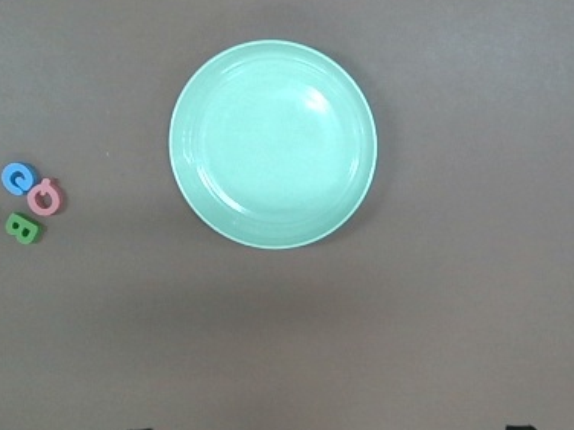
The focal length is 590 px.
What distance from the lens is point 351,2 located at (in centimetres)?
56.4

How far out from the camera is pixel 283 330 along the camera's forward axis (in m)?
0.63

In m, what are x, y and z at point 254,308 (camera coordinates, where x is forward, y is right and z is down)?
(0.630, -0.032, 0.099)

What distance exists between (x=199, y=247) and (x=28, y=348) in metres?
0.22

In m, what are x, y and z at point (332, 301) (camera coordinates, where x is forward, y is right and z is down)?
(0.614, 0.048, 0.090)

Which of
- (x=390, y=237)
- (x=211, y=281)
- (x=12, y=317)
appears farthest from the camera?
(x=12, y=317)

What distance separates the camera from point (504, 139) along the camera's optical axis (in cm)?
56.0

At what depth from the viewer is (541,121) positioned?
55.1 centimetres

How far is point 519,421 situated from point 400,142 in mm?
326

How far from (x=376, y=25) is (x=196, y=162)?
0.22 metres

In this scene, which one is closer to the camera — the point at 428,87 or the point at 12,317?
the point at 428,87

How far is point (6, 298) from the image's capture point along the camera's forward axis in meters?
0.67

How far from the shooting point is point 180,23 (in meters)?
0.59

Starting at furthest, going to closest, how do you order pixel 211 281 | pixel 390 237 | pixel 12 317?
pixel 12 317
pixel 211 281
pixel 390 237

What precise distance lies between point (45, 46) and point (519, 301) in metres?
0.54

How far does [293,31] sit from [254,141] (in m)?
0.11

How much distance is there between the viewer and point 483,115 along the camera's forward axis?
0.56 meters

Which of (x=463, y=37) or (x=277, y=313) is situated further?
(x=277, y=313)

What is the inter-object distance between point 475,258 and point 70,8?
47.0 centimetres

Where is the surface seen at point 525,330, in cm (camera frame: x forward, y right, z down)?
(58.6, 24.9, 12.0)

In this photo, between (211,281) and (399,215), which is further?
(211,281)

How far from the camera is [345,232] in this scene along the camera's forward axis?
0.60 metres

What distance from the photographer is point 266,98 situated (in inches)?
23.13
